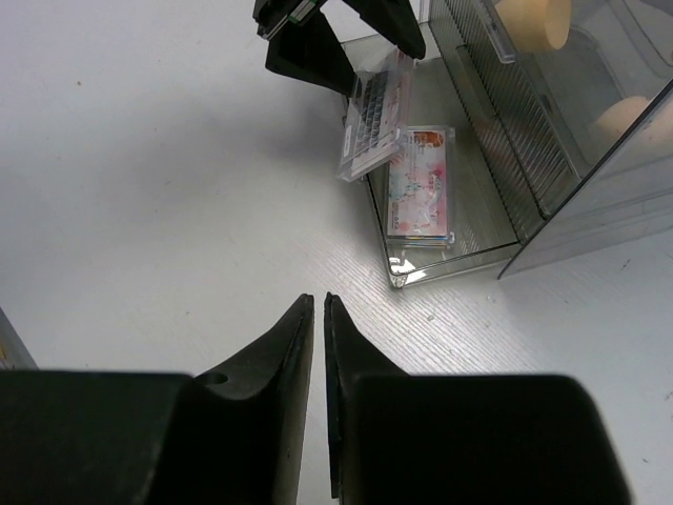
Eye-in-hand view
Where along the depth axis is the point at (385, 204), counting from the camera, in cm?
Approx. 37.3 centimeters
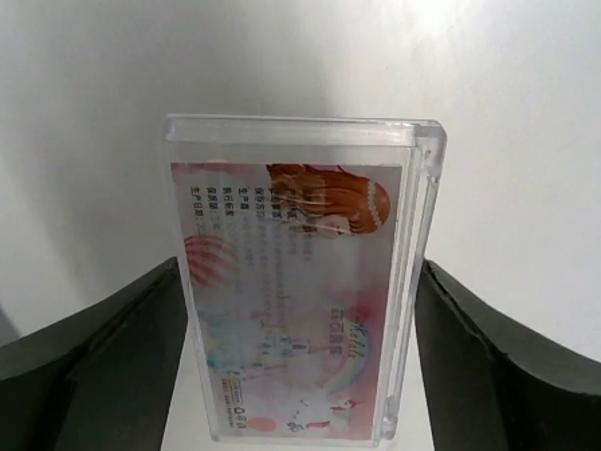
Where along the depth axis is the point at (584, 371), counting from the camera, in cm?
Approx. 7.2 centimeters
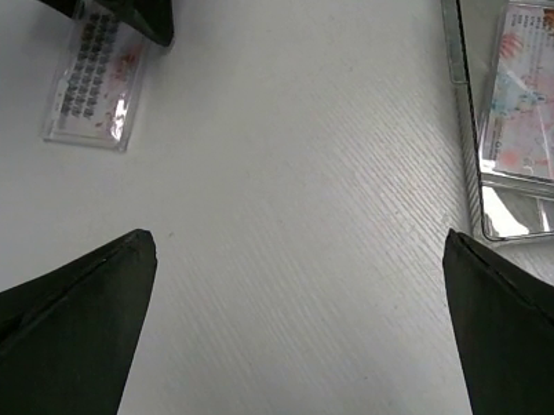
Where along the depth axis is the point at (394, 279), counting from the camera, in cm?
Approx. 31.6 centimeters
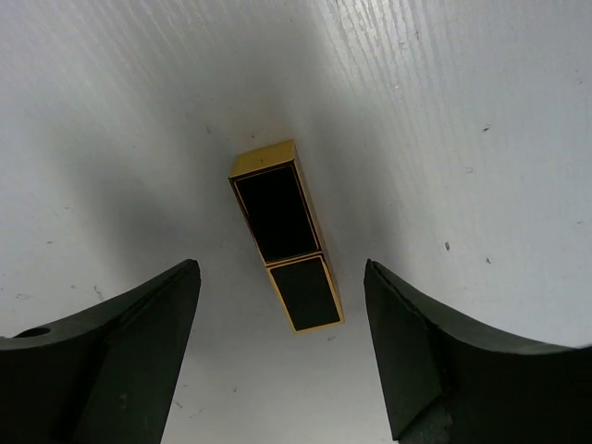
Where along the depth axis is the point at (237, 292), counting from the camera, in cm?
Approx. 16.9 centimeters
